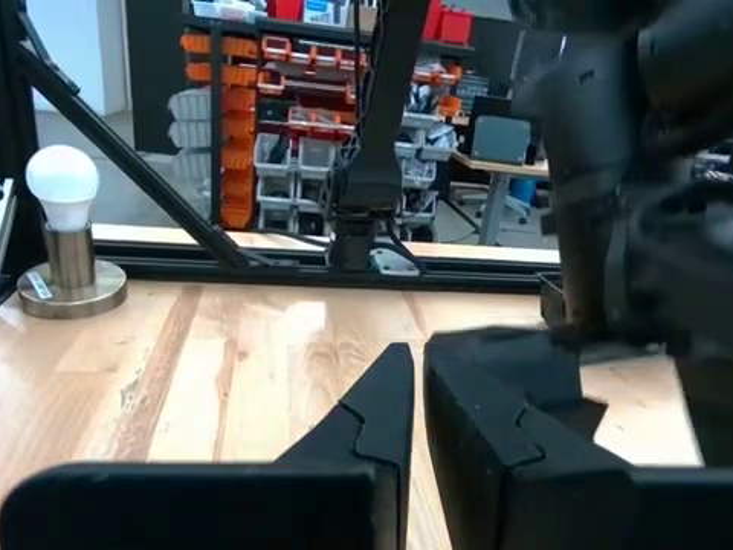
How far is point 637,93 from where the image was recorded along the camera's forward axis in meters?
0.19

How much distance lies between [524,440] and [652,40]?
16.8 centimetres

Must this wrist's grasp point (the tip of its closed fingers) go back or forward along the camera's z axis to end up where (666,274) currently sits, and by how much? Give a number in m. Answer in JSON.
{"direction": "forward", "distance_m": 0.072}

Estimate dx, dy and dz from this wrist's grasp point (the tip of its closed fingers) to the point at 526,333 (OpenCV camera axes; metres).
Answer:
(0.051, 0.004, 0.081)

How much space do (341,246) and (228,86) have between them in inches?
76.89

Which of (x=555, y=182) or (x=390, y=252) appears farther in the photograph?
(x=390, y=252)

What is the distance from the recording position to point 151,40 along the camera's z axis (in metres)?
3.53

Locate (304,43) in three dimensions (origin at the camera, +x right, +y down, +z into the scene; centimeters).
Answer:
(-24.9, -93.0, 199.2)

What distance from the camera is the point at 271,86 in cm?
210.7

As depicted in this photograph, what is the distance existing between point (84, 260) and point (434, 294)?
0.39m

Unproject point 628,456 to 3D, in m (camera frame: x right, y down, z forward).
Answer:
(0.202, 0.140, 0.379)

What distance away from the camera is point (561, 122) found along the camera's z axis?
20.7cm

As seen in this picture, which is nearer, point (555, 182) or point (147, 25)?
point (555, 182)

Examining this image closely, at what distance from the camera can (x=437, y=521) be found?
11.91 inches

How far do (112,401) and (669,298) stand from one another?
1.202ft

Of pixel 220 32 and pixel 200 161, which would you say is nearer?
pixel 220 32

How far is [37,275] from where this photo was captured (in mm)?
483

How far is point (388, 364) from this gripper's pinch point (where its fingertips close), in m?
0.02

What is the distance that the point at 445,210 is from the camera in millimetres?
3735

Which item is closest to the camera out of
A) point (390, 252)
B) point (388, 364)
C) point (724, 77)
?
point (388, 364)

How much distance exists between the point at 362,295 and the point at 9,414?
0.35 meters

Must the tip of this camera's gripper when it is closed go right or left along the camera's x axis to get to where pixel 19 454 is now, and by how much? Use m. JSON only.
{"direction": "left", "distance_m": 0.232}

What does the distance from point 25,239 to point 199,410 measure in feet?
0.96

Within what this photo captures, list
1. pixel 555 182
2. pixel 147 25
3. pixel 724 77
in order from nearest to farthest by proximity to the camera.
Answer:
pixel 724 77, pixel 555 182, pixel 147 25

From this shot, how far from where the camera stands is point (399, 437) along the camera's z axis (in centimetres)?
6.5

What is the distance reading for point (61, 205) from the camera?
1.440ft

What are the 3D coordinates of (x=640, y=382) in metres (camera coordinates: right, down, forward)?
(0.266, 0.104, 0.477)
